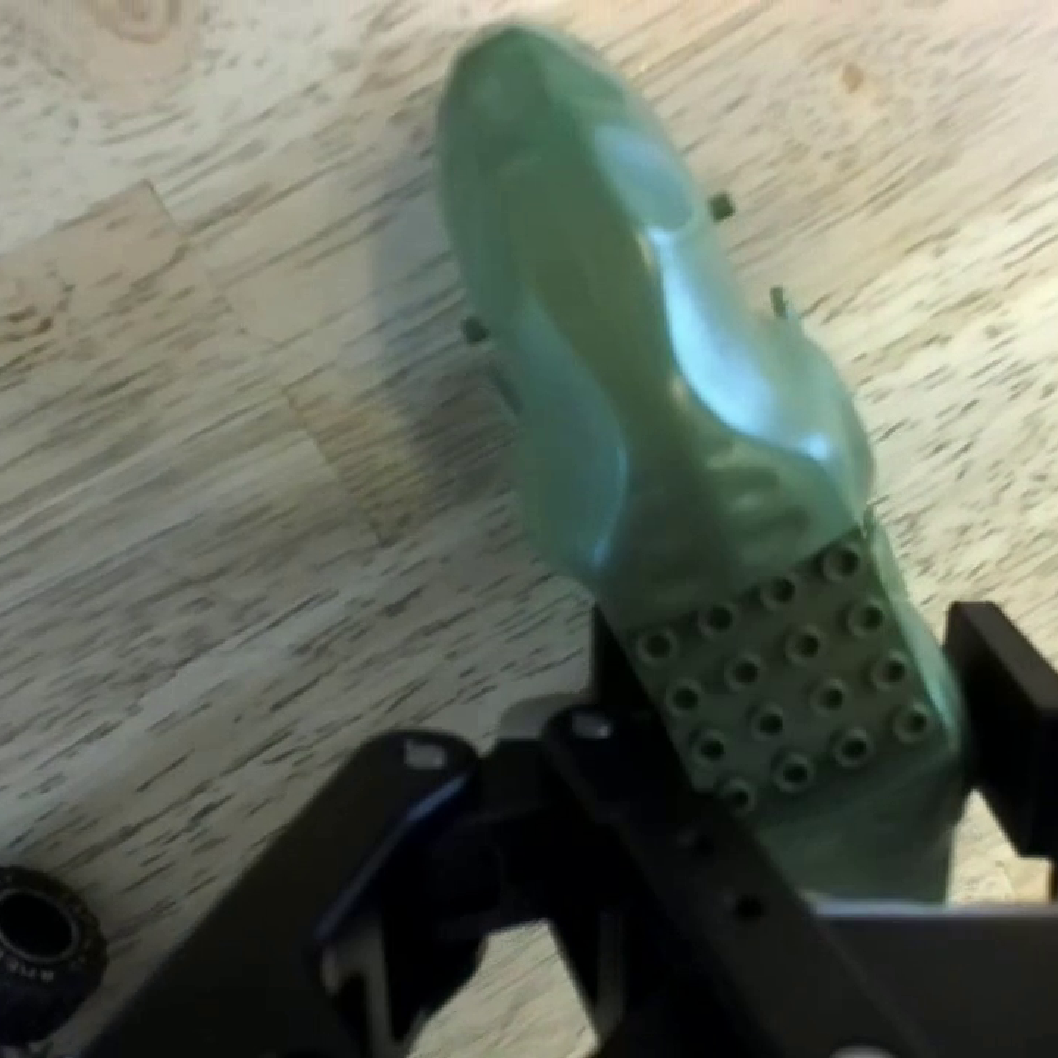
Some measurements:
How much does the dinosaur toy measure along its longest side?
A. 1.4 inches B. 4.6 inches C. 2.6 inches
B. 4.6 inches
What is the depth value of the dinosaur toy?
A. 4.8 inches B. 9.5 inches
A. 4.8 inches
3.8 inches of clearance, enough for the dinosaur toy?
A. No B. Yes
B. Yes
